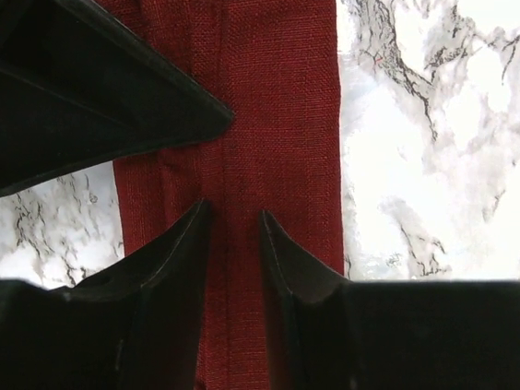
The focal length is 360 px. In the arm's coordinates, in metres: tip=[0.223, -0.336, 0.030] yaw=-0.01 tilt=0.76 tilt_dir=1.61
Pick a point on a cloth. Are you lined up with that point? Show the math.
Cloth: pixel (242, 17)
Spot straight below the gripper: (230, 217)
Offset right in the picture ≈ 0.005 m
Offset up in the picture ≈ 0.079 m
Picture right, in the arm's axes = (cos(yaw), sin(yaw)) = (cos(-0.01), sin(-0.01)) = (1.000, -0.010)
Picture up, in the arm's axes = (-sin(yaw), cos(yaw)) = (0.010, 1.000)
Move = offset right × picture right + offset up × picture up = 0.005 × (1.000, -0.010) + 0.079 × (0.010, 1.000) = (0.006, 0.079) m
New position = tip + move = (0.223, -0.336) + (0.006, 0.079) = (0.229, -0.257) m
Length of the move = √(0.006² + 0.079²) = 0.079 m
Lined up (within 0.02 m)? 0.079 ≥ 0.02, so no
